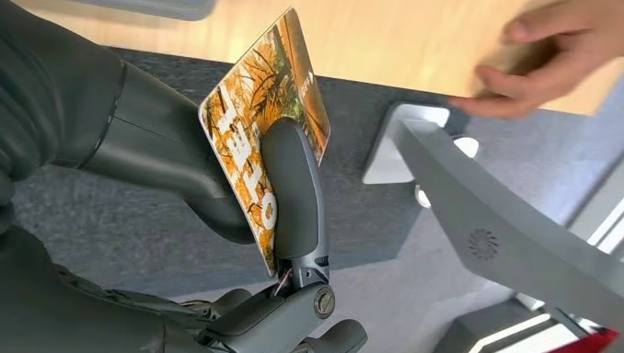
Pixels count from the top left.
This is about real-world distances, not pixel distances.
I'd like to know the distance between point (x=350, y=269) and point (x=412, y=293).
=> about 70 cm
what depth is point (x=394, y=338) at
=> about 263 cm
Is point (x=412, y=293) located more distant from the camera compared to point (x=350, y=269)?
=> yes
